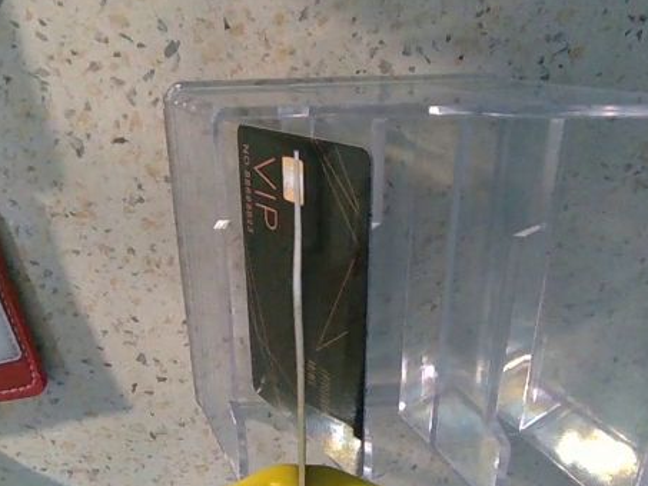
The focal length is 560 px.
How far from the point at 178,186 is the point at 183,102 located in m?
0.02

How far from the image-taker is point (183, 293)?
0.575 feet

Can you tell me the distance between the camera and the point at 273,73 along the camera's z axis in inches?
6.17

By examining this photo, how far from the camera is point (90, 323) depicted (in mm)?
177

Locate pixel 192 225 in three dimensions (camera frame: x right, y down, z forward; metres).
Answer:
(-0.039, -0.005, 0.165)

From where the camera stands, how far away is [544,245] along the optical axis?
18.0 cm

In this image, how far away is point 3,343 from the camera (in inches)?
6.60

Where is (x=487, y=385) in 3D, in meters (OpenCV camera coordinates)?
(0.057, 0.050, 0.196)

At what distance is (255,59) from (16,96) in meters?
0.07

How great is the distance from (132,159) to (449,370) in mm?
124

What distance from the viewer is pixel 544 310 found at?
0.619ft

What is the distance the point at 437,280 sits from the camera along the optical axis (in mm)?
182

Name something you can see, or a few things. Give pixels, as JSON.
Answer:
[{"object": "thin card", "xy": [301, 325]}, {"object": "clear tray", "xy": [580, 296]}]

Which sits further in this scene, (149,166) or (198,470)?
(198,470)

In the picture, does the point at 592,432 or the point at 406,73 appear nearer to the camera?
the point at 406,73

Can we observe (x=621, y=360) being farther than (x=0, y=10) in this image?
Yes

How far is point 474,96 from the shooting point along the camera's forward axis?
0.15 metres

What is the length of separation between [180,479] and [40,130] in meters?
0.13
